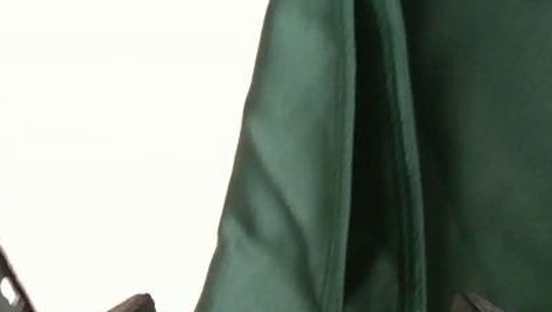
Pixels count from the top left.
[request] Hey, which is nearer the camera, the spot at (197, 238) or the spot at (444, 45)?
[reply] The spot at (444, 45).
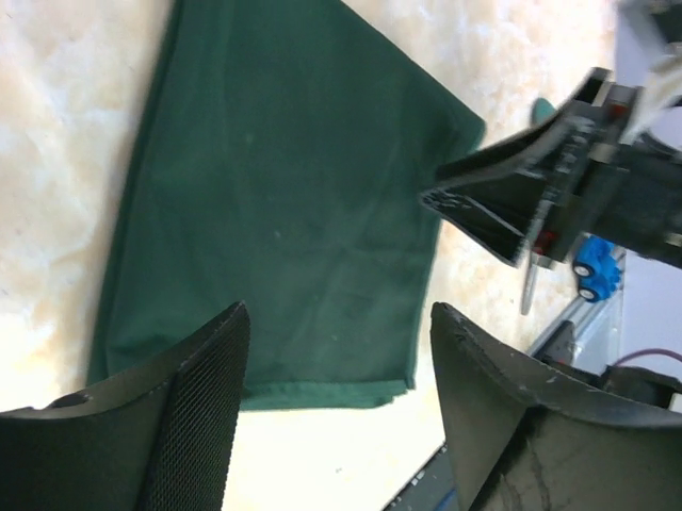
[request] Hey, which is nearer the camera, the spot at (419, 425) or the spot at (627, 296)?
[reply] The spot at (419, 425).
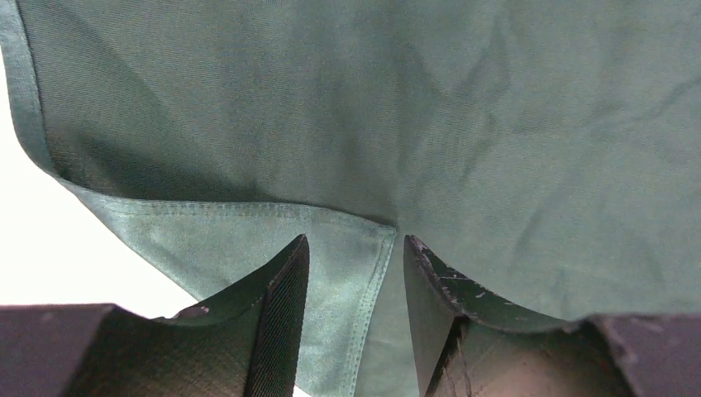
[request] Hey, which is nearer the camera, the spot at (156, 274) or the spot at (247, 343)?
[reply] The spot at (247, 343).
